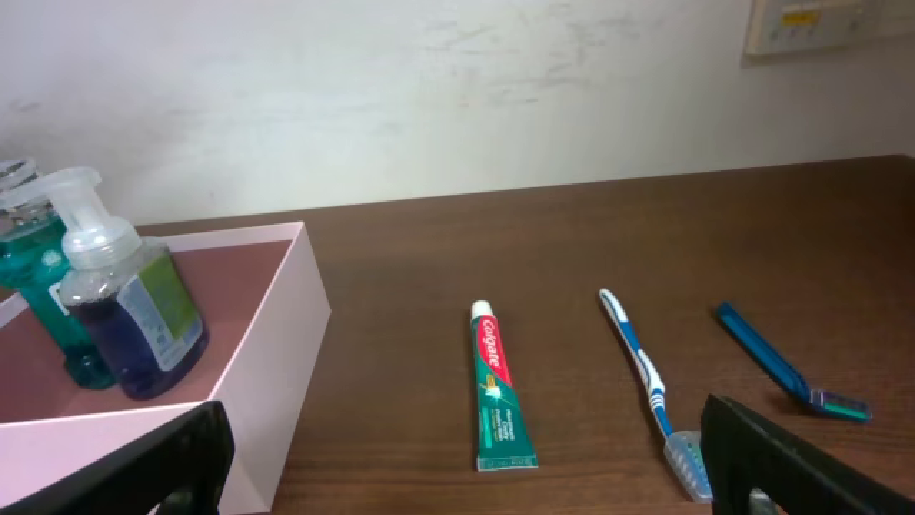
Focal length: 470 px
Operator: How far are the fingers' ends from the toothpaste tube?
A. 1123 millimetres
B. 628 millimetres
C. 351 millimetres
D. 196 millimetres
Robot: D.
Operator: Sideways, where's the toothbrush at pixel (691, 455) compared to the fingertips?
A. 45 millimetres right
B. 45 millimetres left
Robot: A.
